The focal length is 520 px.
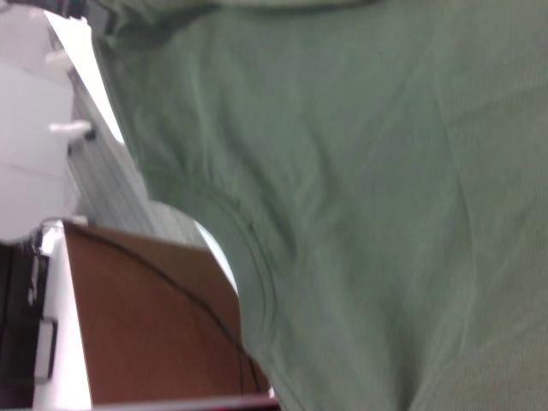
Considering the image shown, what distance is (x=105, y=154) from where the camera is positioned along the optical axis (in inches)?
80.54

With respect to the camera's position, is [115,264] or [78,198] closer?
[115,264]

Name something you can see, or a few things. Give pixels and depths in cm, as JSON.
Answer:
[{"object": "brown board", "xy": [146, 318], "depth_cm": 101.4}]

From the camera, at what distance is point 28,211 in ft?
6.56

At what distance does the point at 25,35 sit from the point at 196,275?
4.859ft

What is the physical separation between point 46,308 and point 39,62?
1.52m

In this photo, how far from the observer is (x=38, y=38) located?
216.4 cm

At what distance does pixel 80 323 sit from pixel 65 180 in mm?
1400

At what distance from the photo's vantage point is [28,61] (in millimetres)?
2103

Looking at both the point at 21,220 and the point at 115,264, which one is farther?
the point at 21,220

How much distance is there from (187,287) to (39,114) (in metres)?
1.29

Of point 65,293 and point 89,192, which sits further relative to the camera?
point 89,192

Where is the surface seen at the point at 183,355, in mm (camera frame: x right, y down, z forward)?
(-188, 293, 1028)

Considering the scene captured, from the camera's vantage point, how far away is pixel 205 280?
4.099ft

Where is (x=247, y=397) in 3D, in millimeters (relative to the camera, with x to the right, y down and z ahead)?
(-65, 396, 1083)

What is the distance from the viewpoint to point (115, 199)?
1.95m

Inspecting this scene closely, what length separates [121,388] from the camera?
867 millimetres

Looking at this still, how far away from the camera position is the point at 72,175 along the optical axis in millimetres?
2192
